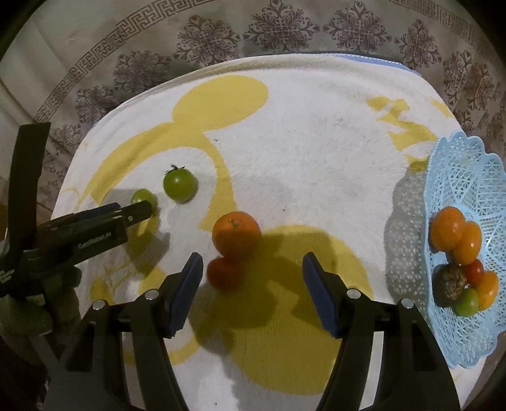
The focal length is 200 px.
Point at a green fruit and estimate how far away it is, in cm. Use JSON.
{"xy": [180, 183], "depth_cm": 18.0}
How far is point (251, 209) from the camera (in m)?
0.179
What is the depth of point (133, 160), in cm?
24.3
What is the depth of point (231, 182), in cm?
19.4
